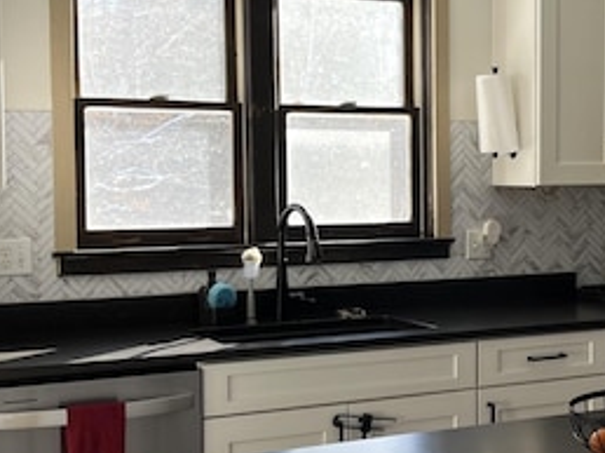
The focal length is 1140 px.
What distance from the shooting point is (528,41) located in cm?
401

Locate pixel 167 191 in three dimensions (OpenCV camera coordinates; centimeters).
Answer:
(-45, -12, 388)

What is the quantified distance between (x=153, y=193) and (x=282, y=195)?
45cm

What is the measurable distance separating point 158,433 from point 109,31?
138 centimetres

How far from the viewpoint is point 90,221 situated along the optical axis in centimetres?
379

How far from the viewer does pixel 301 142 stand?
4046 mm

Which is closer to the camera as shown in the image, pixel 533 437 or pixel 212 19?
pixel 533 437

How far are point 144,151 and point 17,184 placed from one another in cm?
43

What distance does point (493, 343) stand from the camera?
3.55 m

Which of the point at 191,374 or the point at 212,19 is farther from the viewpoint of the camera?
the point at 212,19

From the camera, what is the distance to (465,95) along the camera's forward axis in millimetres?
4234

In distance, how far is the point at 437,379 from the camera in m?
3.47

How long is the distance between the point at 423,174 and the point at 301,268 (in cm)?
61

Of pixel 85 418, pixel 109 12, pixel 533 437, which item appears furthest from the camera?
pixel 109 12

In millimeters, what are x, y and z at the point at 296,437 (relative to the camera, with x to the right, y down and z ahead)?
(-14, 607, 3301)

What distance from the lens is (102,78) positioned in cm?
378

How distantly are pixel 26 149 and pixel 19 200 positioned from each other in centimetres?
16

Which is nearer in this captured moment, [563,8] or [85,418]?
[85,418]

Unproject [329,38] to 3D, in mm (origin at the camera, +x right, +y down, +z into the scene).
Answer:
(99, -670, 4083)

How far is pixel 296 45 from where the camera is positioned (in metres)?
4.03

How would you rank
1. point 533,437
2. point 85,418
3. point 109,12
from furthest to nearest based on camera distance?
point 109,12 > point 85,418 > point 533,437

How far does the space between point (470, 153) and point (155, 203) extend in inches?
47.2

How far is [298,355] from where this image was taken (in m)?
3.30
